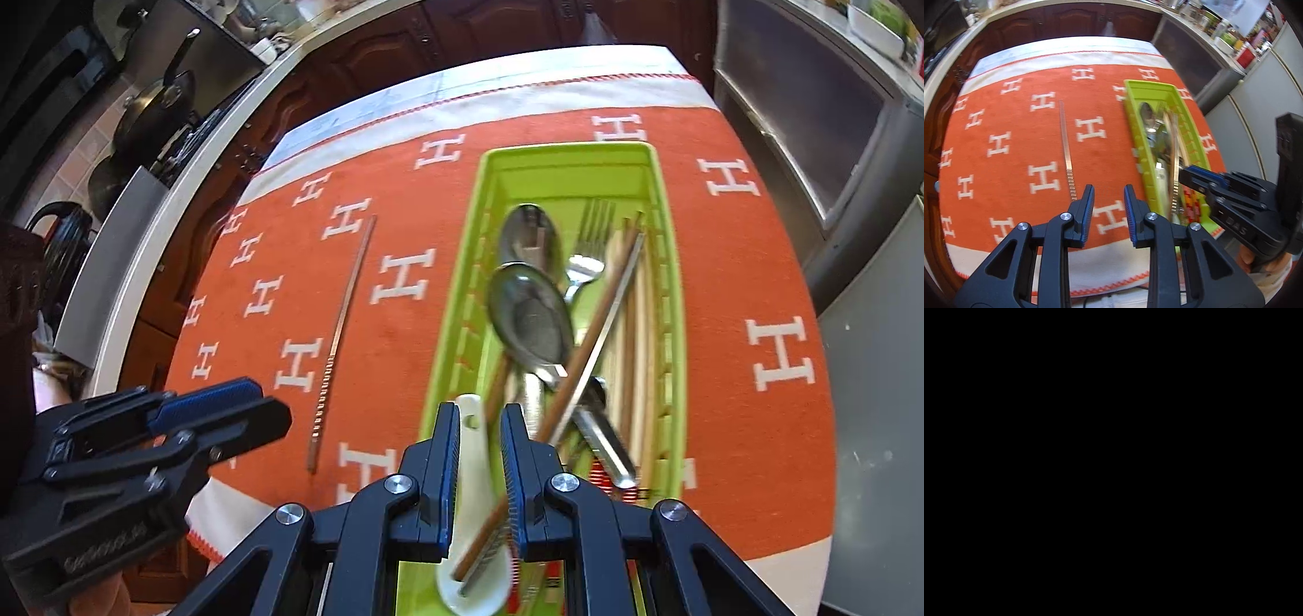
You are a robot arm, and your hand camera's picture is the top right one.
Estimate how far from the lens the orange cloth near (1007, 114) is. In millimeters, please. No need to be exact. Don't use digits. two hundred thirty-four millimetres
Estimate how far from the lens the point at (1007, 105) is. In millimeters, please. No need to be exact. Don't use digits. two hundred forty-one millimetres
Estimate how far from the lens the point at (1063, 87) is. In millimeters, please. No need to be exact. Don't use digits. two hundred eighty millimetres
